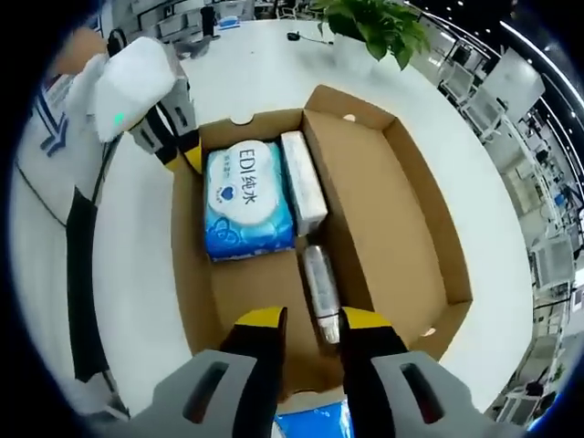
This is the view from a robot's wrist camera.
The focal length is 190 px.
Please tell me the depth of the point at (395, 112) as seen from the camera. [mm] 400 mm
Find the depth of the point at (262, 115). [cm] 19.8 cm
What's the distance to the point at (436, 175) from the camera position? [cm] 34.0 cm
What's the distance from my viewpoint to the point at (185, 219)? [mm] 171 mm
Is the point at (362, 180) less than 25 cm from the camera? Yes
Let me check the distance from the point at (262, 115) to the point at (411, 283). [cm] 25.0 cm
